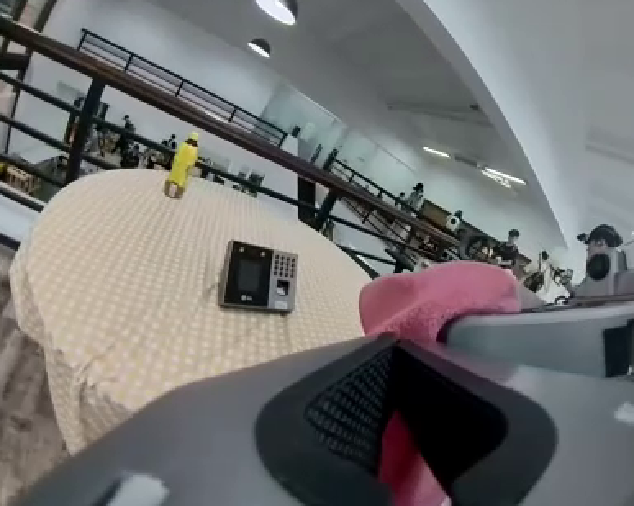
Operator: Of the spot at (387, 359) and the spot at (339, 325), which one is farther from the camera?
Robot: the spot at (339, 325)
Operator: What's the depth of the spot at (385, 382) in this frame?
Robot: 3.9 inches
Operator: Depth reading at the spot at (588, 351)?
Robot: 1.9 inches
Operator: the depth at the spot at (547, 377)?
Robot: 2.0 inches
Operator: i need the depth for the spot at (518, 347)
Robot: 2.6 inches
